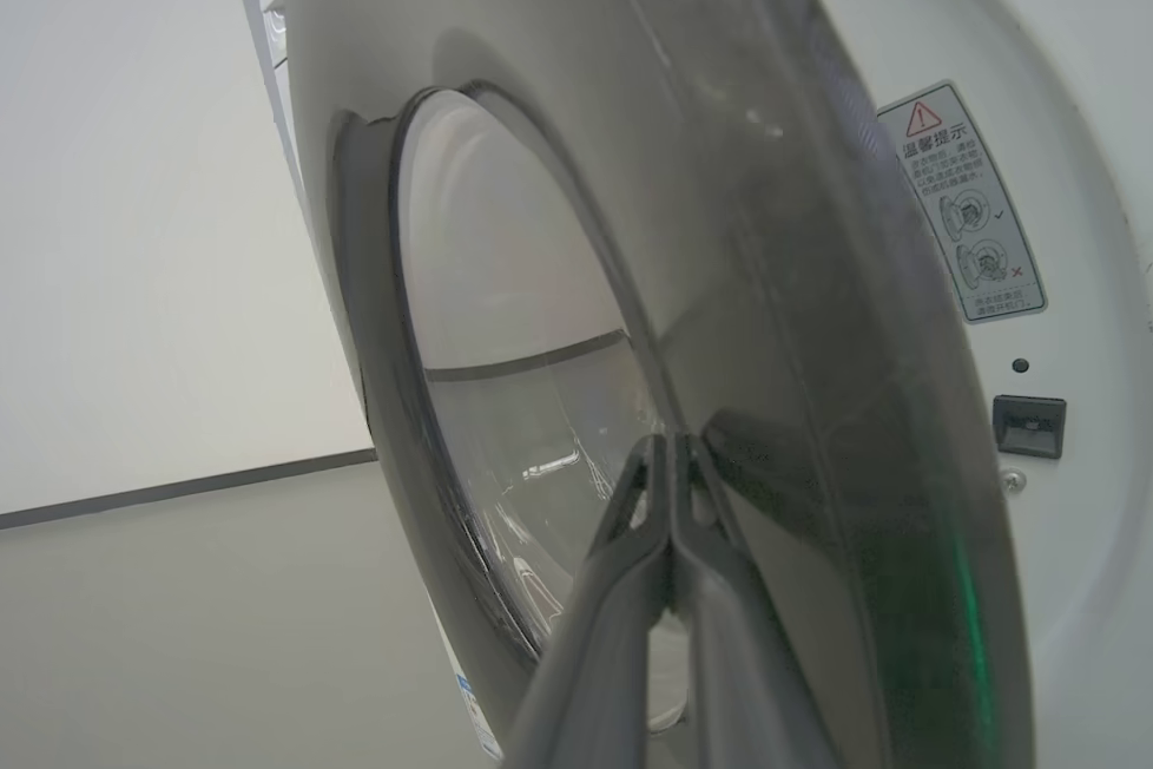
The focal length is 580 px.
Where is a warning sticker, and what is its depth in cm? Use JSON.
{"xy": [930, 126], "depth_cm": 17.2}
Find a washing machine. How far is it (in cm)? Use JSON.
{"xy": [1035, 179], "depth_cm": 15.7}
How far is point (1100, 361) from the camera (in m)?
0.162
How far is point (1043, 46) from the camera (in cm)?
14.3
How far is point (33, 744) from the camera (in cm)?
67.8
